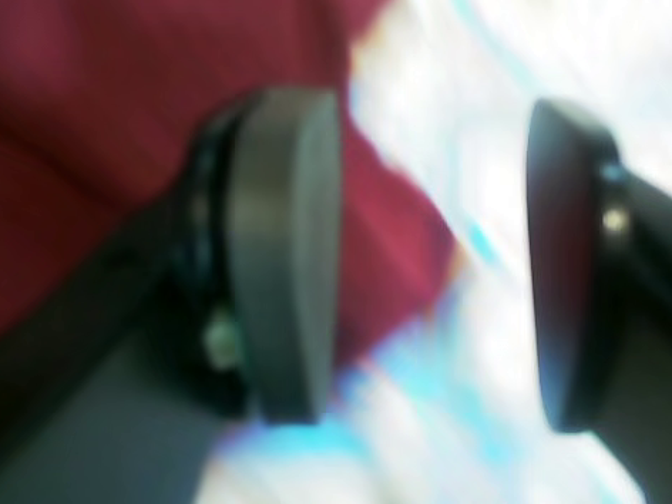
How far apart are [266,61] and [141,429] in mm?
134

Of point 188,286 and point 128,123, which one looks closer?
point 188,286

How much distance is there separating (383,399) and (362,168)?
0.197 feet

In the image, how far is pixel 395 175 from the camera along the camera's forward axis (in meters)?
0.204

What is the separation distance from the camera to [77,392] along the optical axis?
70 millimetres

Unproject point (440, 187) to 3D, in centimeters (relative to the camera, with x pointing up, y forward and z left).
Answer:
(1.7, 20.5, -2.8)

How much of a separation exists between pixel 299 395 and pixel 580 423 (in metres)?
0.036

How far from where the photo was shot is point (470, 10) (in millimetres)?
203

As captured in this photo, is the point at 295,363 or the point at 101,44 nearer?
the point at 295,363

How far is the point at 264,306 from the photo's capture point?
0.304 feet

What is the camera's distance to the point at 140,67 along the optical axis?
0.649 feet

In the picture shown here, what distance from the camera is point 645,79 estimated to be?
0.206 m

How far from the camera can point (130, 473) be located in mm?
81

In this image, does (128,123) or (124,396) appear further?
(128,123)

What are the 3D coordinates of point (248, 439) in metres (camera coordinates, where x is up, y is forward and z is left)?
(-0.047, 0.205, 0.021)

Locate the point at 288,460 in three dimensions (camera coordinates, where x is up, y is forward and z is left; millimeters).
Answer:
(-53, 205, 11)

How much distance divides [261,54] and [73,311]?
0.131m

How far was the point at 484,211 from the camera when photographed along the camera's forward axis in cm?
20.6

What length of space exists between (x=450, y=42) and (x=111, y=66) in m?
0.086

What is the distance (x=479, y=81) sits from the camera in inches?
8.03
